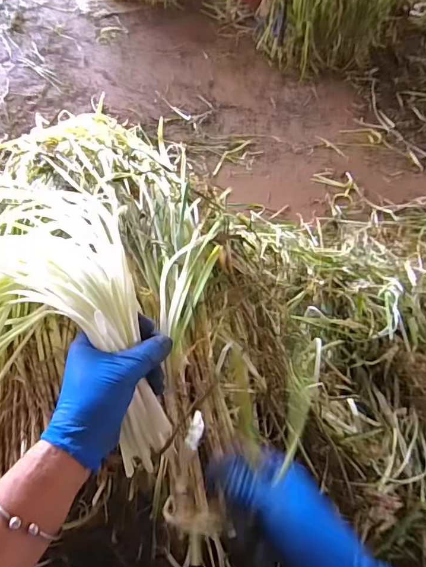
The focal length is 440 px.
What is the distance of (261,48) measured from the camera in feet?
5.17

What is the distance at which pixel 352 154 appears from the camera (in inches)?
52.28

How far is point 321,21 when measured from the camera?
136.5cm

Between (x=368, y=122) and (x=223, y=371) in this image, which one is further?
(x=368, y=122)

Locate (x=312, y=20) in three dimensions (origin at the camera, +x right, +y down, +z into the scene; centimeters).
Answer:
(27.1, -76.8, 135.8)

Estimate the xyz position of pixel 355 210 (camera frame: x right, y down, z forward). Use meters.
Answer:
(0.342, -0.182, 1.181)

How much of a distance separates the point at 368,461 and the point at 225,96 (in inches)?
45.94

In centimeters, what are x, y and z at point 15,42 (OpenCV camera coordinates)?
(-72.9, -87.5, 151.1)

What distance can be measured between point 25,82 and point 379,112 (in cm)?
114.2

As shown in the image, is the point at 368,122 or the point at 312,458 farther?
the point at 368,122

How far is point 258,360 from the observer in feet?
1.86

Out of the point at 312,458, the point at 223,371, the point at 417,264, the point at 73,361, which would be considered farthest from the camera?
the point at 417,264

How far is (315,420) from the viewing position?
62.5 centimetres

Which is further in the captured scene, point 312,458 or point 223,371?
point 312,458

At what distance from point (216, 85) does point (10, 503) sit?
1.45 meters

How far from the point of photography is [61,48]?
4.973 ft

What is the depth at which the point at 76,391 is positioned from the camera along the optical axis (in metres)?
0.31

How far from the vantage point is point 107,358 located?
1.058 ft

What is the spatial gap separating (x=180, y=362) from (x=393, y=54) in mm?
1636

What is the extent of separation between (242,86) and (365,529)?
51.29 inches

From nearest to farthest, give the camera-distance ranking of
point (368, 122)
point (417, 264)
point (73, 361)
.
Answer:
point (73, 361)
point (417, 264)
point (368, 122)

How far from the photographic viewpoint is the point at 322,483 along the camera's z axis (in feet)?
1.98

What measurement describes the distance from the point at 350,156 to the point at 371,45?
0.47 metres
